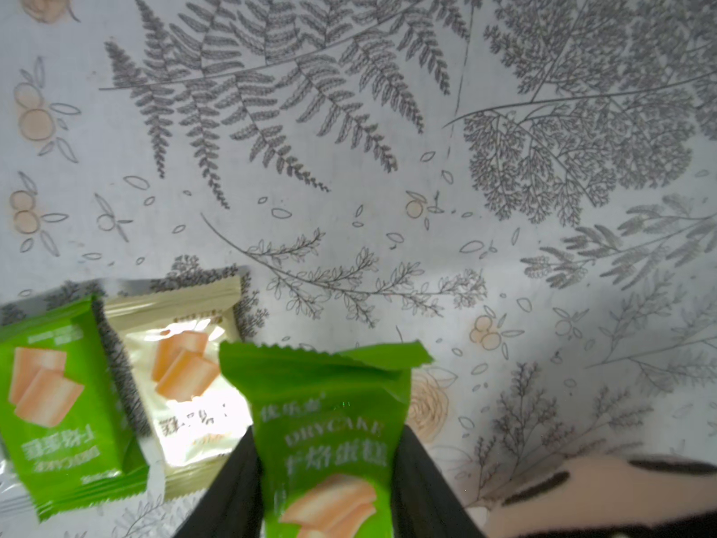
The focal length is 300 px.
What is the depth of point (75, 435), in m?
0.124
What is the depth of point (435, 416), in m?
0.151
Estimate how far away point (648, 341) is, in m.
0.152
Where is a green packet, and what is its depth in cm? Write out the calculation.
Location: (41, 366)
Opposite edges: (25, 320), (89, 505)
Apparent span = sqrt((89 - 25)^2 + (505 - 320)^2) = 196 px
Physical span ≈ 7.9 cm
Distance from the camera = focal length * physical span / apparent span = 300 * 7.9 / 196 = 12.1 cm
